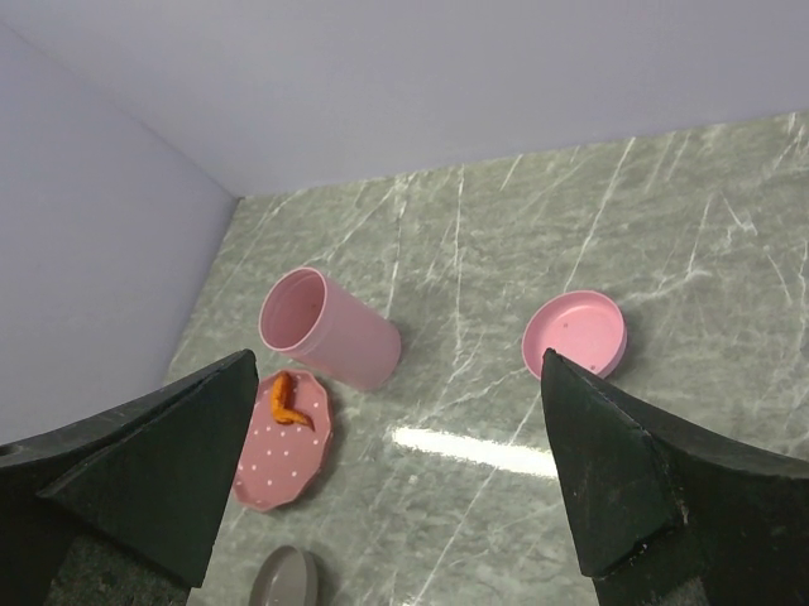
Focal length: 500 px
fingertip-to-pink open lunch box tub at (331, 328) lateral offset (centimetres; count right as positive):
-9
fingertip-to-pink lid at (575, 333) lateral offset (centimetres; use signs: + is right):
+18
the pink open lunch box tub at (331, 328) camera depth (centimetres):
56
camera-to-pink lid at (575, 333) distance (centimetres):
54
